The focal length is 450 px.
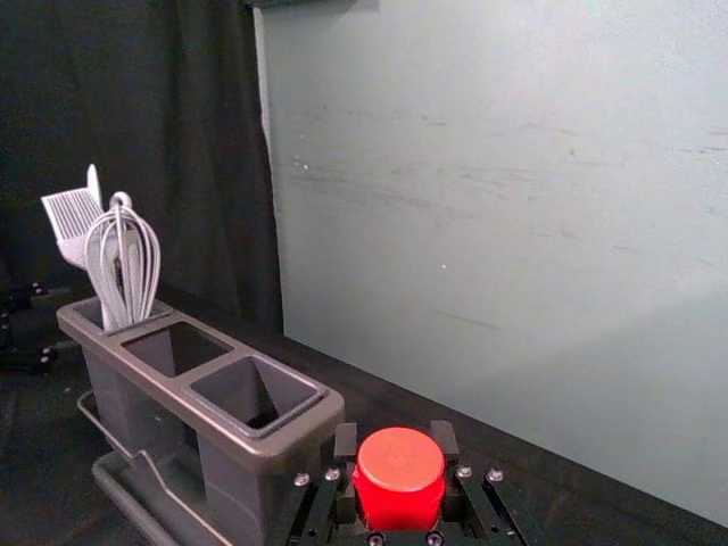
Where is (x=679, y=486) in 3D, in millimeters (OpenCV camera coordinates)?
(470, 316, 660)

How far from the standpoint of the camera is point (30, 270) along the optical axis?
77.5 centimetres

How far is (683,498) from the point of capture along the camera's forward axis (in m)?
0.661

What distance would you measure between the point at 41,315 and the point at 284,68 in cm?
60.3

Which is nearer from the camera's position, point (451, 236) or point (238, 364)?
point (238, 364)

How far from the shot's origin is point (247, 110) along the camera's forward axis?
88.6 centimetres

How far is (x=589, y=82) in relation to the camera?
1.893 feet

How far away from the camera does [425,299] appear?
83.1 centimetres

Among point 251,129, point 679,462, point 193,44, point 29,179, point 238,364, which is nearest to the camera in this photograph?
point 238,364

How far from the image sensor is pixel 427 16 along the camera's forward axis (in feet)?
2.214

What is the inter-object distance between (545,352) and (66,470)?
2.131 ft

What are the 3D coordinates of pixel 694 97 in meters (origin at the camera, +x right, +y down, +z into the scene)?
(0.388, -0.207, 0.520)

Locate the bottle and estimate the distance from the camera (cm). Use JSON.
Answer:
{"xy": [399, 489], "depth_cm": 12.6}

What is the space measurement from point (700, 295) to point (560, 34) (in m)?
0.385

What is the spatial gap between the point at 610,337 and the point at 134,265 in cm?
63.4

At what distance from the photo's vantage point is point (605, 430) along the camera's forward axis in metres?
0.700

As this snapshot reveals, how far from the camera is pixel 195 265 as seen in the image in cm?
96.8

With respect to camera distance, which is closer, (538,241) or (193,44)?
(538,241)
